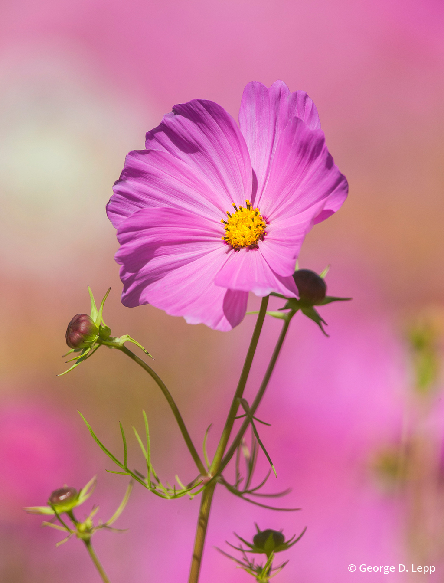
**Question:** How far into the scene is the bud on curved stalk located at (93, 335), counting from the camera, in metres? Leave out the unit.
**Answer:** 0.203

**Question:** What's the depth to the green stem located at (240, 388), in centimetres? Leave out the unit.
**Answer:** 19.7

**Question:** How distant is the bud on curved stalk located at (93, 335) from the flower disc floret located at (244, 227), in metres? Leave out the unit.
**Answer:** 0.052

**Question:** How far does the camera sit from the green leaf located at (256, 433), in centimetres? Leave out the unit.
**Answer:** 19.7

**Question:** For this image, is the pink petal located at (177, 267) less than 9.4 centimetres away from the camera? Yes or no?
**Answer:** no

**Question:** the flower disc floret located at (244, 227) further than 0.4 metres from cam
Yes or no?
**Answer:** no

